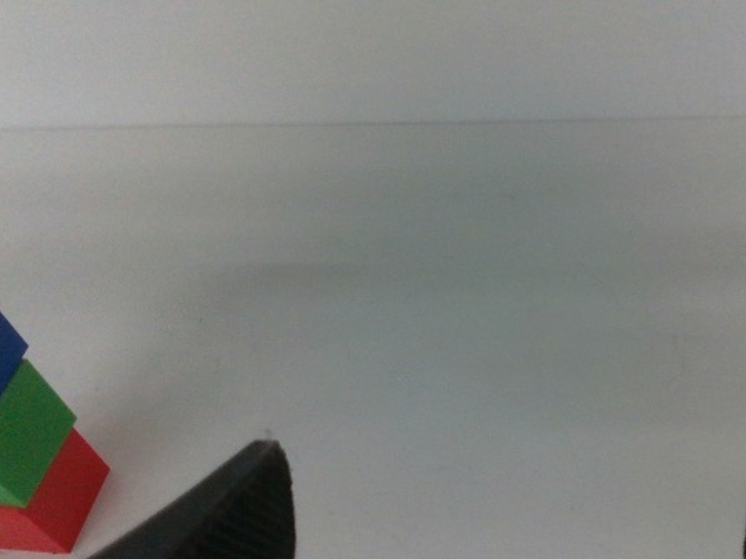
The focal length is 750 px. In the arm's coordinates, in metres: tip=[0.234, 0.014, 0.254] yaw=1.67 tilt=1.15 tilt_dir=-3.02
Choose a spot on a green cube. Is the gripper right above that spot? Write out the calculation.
Green cube: at (0, 460)
Spot straight below the gripper: below the picture
Error right in the picture ≈ -0.229 m
Error up in the picture ≈ 0.125 m
Picture right, in the arm's axes = (cos(yaw), sin(yaw)) = (cos(1.67), sin(1.67)) = (-0.099, 0.995)
Picture up, in the arm's axes = (-sin(yaw), cos(yaw)) = (-0.995, -0.099)
Move = error right × picture right + error up × picture up = -0.229 × (-0.099, 0.995) + 0.125 × (-0.995, -0.099) = (-0.102, -0.240) m
Target = tip + move = (0.234, 0.014) + (-0.102, -0.240) = (0.132, -0.226) m
Length of the move = √((-0.102)² + (-0.240)²) = 0.261 m
Lined up (within 0.02 m)? 0.261 ≥ 0.02, so no
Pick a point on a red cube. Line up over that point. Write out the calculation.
Red cube: at (37, 526)
Spot straight below the gripper: below the picture
Error right in the picture ≈ -0.231 m
Error up in the picture ≈ 0.119 m
Picture right, in the arm's axes = (cos(yaw), sin(yaw)) = (cos(1.67), sin(1.67)) = (-0.099, 0.995)
Picture up, in the arm's axes = (-sin(yaw), cos(yaw)) = (-0.995, -0.099)
Move = error right × picture right + error up × picture up = -0.231 × (-0.099, 0.995) + 0.119 × (-0.995, -0.099) = (-0.096, -0.242) m
Target = tip + move = (0.234, 0.014) + (-0.096, -0.242) = (0.138, -0.228) m
Length of the move = √((-0.096)² + (-0.242)²) = 0.260 m
Lined up before the move (within 0.02 m)? 0.260 ≥ 0.02, so no
